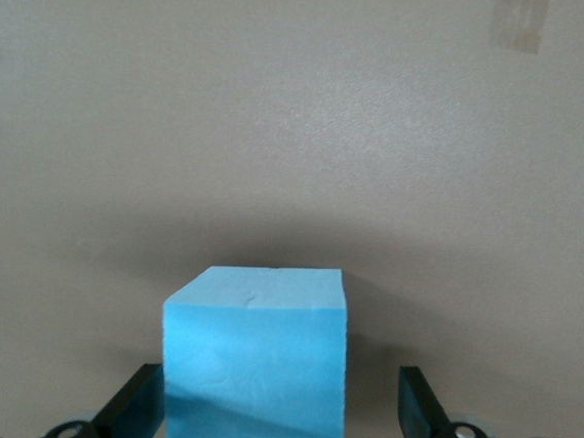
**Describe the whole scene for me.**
A light blue foam-like block sits on a plain greyish-beige surface, near the bottom of the view. Two black gripper fingers are at the lower edge, one on either side of it. Soft shadows fall on the surface, and a strip of tape is stuck near the top right corner.

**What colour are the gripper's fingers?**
The gripper's fingers are black.

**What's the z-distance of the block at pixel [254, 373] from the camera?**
~12.6 centimeters

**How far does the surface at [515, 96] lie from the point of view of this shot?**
~17.1 centimeters

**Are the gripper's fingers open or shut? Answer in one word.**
Open

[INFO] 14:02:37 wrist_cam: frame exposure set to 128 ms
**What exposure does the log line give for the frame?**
128 ms

